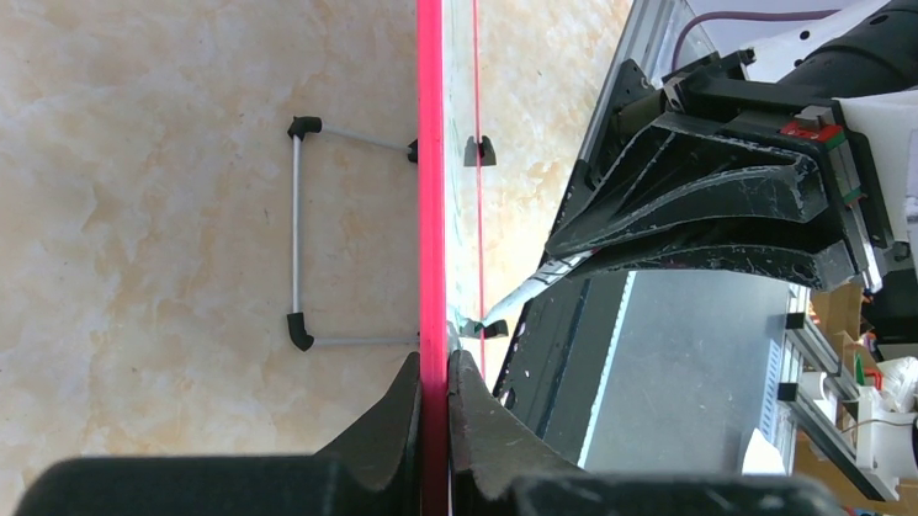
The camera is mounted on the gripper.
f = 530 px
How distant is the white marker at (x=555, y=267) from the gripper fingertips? 13.7 centimetres
